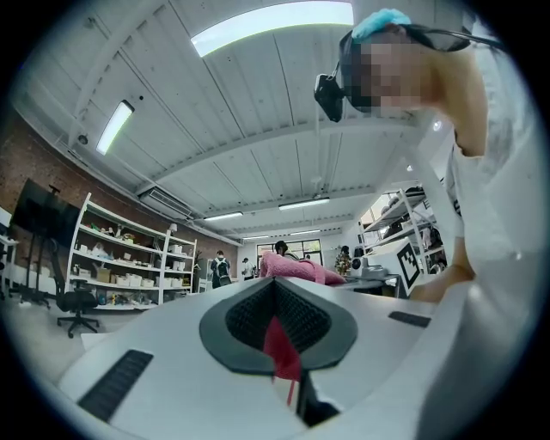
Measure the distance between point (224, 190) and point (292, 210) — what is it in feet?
7.29

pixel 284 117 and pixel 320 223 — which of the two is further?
pixel 320 223

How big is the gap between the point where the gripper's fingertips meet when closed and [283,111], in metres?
1.97

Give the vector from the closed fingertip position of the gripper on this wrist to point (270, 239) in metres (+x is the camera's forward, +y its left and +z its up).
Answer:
(5.667, 0.244, -0.871)

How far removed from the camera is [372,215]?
6294mm

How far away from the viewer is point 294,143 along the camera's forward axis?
75.58 inches

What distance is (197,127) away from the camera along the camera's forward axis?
4.841 feet

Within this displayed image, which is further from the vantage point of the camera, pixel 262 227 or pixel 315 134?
pixel 262 227

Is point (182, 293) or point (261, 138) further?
point (182, 293)

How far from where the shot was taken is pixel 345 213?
15.240 ft

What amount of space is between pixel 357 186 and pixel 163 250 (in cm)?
515.7

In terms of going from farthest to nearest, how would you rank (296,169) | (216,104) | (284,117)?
(296,169) > (284,117) > (216,104)

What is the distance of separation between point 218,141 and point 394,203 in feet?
11.09

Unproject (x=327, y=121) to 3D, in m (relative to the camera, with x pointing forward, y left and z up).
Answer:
(1.504, -0.737, 1.375)

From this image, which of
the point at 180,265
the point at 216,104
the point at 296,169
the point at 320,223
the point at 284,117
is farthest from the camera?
the point at 320,223

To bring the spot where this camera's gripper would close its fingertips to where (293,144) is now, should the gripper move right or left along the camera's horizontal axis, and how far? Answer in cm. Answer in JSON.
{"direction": "right", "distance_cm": 28.7}

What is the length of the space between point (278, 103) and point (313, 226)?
14.528ft

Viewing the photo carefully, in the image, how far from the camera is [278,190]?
3.15 meters

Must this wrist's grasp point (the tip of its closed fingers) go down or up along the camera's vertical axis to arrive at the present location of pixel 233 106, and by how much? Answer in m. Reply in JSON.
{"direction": "up", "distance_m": 1.483}

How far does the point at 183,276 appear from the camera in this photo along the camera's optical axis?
10.600ft

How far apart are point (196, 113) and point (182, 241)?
3226 mm

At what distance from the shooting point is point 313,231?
530.5cm

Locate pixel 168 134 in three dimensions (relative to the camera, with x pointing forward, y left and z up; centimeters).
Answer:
(145.2, 164.8, 130.7)

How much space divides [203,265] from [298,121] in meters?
4.87

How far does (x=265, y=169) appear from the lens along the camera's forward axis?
97.37 inches

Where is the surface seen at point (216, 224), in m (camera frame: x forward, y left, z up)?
(4.974, 2.403, -0.238)

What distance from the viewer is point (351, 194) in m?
3.14
